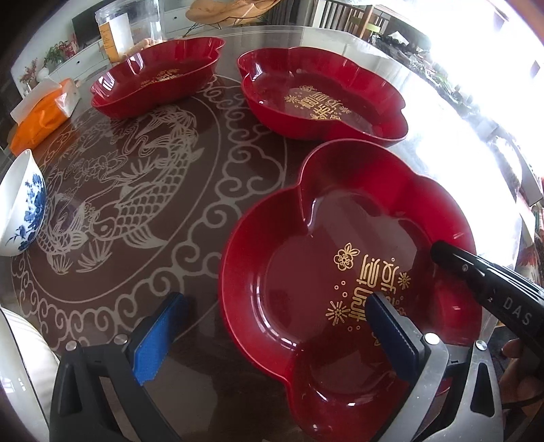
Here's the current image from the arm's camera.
Input: Estimate depth: the spot at x=207, y=342. Report lengths in mm. Digits only.
Output: 106
Input: closer to camera: the spot at x=97, y=236 or the spot at x=451, y=181?
Output: spot at x=97, y=236
Input: Say which is nearer to the lens: the spot at x=347, y=380 or the spot at x=410, y=210.
Output: spot at x=347, y=380
Input: Compute the norm of the vector from the spot at x=410, y=210 to the spot at x=116, y=139. Report lengths in mm. Digits only.
Output: 280
Input: Could you tell me how far apart the spot at x=360, y=221 and the spot at x=97, y=236 really are (mm)? Digits only.
Output: 199
Input: How far from the camera would you say the spot at x=116, y=139 is (mm)? Digits only.
Output: 150
Input: How far off is the spot at x=360, y=221 from whoever took this picture (mm)? Digits only.
Output: 140
